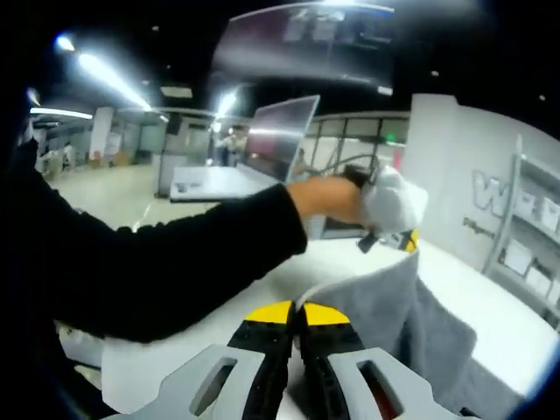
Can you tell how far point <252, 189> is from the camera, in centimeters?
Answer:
40.7 centimeters
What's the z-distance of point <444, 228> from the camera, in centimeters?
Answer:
185.8 centimeters
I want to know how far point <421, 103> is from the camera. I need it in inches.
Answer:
73.4 inches
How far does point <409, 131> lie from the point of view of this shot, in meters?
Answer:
2.131 meters
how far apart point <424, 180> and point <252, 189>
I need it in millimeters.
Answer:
2526 millimeters
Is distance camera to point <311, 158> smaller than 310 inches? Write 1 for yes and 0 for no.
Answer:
1
